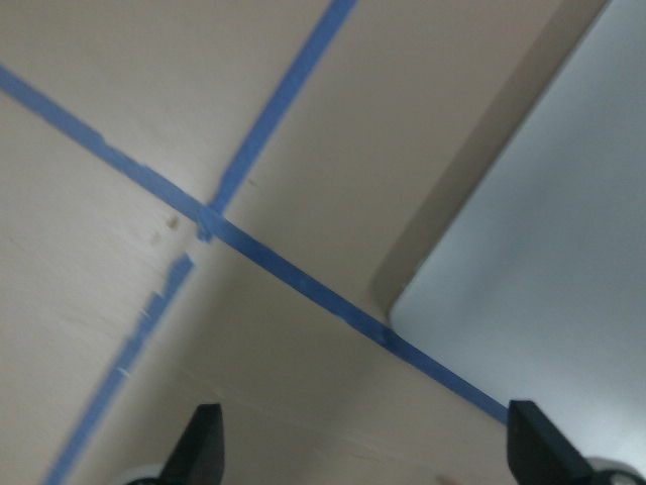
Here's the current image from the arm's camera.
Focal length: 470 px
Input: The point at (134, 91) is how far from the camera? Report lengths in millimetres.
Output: 228 millimetres
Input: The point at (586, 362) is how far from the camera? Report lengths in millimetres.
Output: 240 millimetres
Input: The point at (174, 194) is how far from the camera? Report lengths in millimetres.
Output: 234 millimetres
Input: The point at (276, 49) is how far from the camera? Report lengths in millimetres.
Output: 225 millimetres
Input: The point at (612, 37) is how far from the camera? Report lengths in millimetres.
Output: 219 millimetres
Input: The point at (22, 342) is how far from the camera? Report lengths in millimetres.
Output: 245 millimetres
